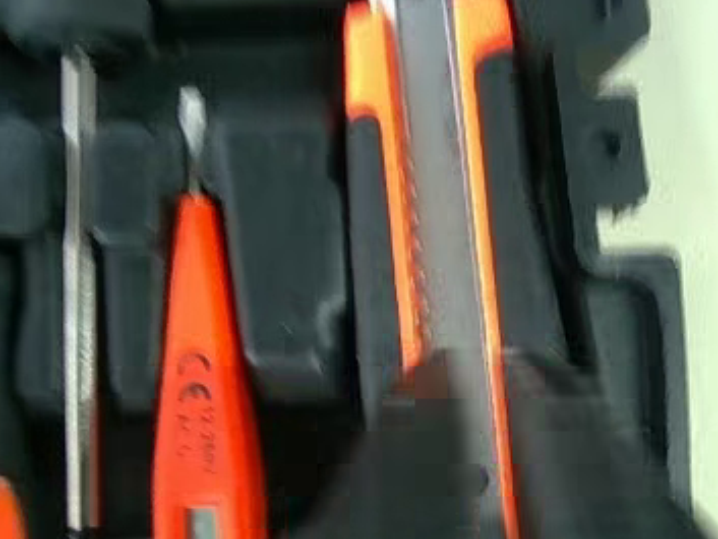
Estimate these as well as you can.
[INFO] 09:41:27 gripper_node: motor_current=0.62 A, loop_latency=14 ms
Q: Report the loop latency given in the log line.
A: 14 ms
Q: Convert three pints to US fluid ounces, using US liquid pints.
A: 48 fluid ounces
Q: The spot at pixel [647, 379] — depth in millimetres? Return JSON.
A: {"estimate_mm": 133}
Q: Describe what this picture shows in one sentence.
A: A black molded tool case holds an orange screwdriver with a CE mark, an orange-and-black utility knife and a thin metal shaft, with a blurry dark shape in the foreground.
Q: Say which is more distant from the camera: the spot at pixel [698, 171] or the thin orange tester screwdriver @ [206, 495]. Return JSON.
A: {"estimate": "spot at pixel [698, 171]"}
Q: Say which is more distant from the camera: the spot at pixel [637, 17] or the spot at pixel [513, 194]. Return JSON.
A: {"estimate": "spot at pixel [637, 17]"}
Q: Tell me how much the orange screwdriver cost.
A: Can't tell from the photo.
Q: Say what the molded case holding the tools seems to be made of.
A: Black plastic
